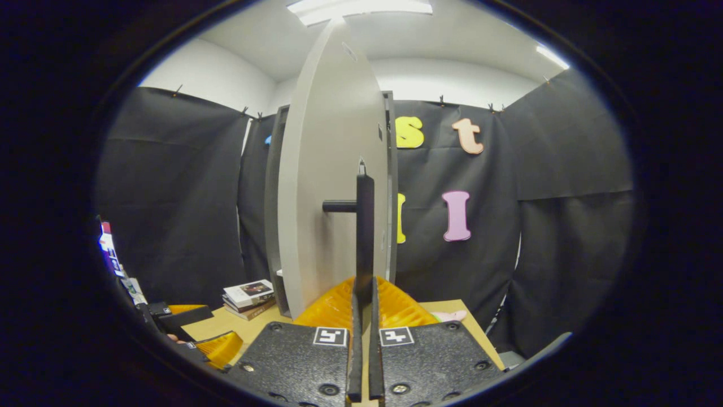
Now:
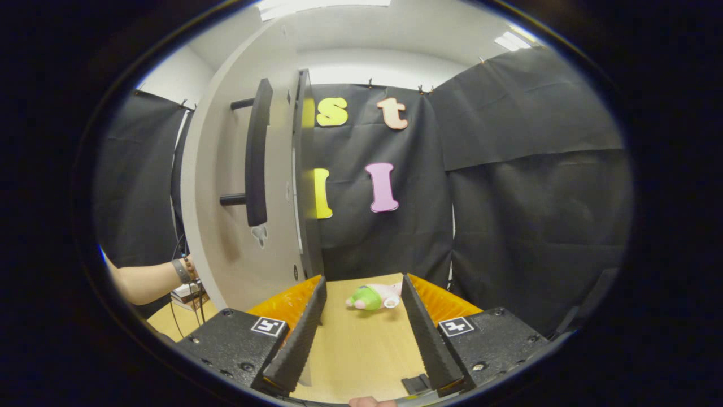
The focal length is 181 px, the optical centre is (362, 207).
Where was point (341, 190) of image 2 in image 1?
[417, 216]
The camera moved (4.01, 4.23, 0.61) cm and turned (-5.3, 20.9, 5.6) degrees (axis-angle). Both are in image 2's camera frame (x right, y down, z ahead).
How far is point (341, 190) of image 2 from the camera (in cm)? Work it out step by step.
In image 1: (417, 216)
Lens distortion: small
Corrected for the turn = (417, 216) rotated by (5.3, -20.9, -5.6) degrees = (349, 197)
Parallax in x = 349 − 341 = 8 px, too small to triangulate
Depth ≈ 79.1 cm
